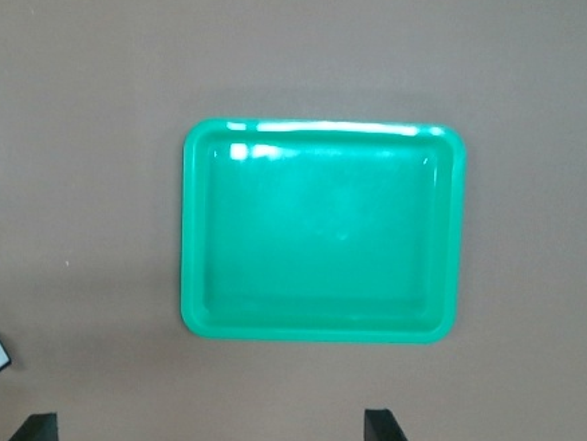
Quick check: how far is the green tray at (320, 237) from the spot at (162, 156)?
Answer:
8.6 in
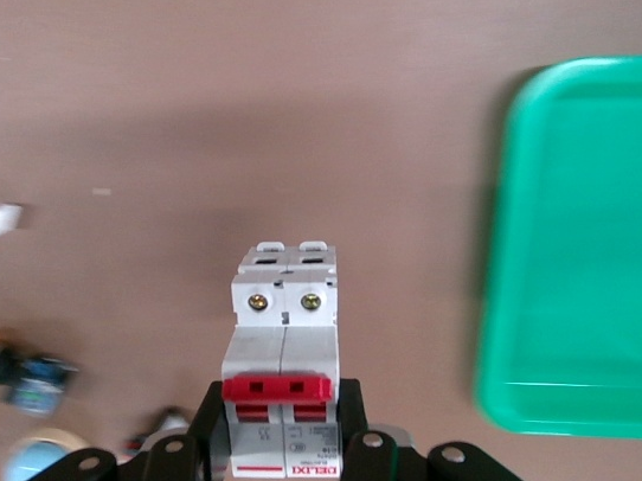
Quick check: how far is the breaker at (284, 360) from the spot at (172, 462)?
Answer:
1.7 in
